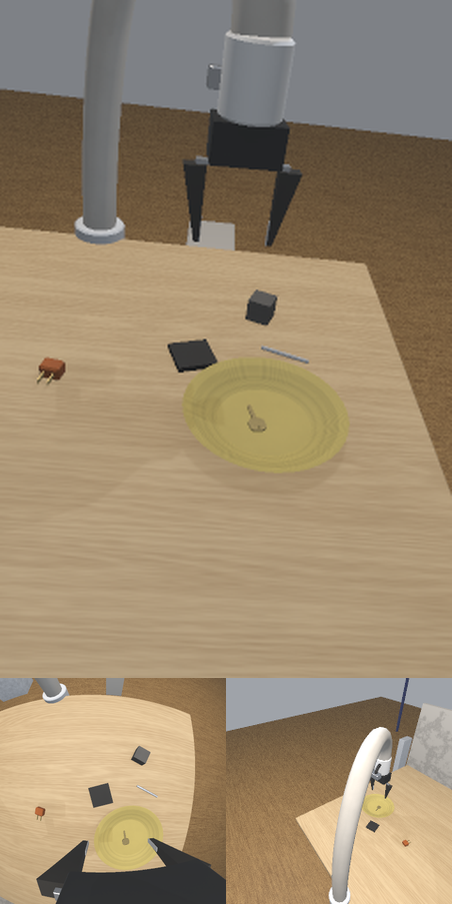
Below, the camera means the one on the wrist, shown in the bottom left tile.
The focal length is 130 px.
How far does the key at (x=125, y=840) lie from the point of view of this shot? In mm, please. Around 354 mm.
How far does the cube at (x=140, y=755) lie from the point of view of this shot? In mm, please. Around 321 mm.
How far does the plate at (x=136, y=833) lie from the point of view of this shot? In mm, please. Around 359 mm.
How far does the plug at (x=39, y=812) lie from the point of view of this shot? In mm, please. Around 322 mm.
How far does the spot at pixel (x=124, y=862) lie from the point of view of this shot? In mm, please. Around 350 mm.
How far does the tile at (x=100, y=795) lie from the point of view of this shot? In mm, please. Around 344 mm.
